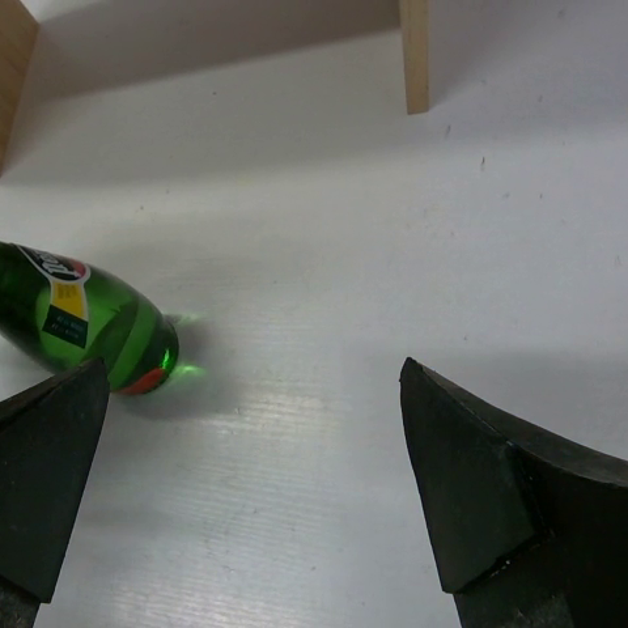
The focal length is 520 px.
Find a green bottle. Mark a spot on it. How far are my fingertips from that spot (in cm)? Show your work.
Where the fingertips would meet: pixel (251, 375), depth ≈ 14.9 cm
Green bottle: pixel (68, 313), depth ≈ 25.7 cm
Ahead = object depth − fingertip depth = 25.7 − 14.9 = 10.8 cm
Right of the fingertips ≈ -9.5 cm
Down from the fingertips ≈ -1.7 cm
Straight-line distance = √(ahead² + right² + down²) = √(10.8² + (-9.5)² + (-1.7)²) = 14.5 cm
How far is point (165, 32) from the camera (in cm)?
47.9
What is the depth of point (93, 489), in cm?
34.2
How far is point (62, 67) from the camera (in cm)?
50.5
